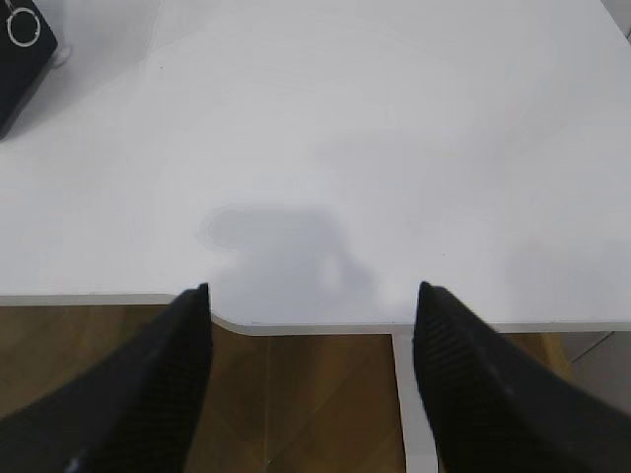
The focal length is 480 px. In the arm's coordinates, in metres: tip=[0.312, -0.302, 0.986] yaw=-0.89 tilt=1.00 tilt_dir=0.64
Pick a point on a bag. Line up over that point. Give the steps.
Bag: pixel (27, 38)
Where the gripper would land: (288, 443)
Gap right in the image ≈ -0.224 m
Gap up in the image ≈ 0.311 m
Image right, in the arm's axes = (cos(yaw), sin(yaw)) = (cos(-0.89), sin(-0.89)) = (0.629, -0.777)
Image up, in the arm's axes = (-sin(yaw), cos(yaw)) = (0.777, 0.629)
Move = gap right · image right + gap up · image up = -0.224 · (0.629, -0.777) + 0.311 · (0.777, 0.629) = (0.101, 0.370) m
Goal = tip + move = (0.312, -0.302) + (0.101, 0.370) = (0.413, 0.068) m
Distance to move = √(0.101² + 0.370²) = 0.384 m
Already lined up (within 0.02 m)? 0.384 ≥ 0.02, so no
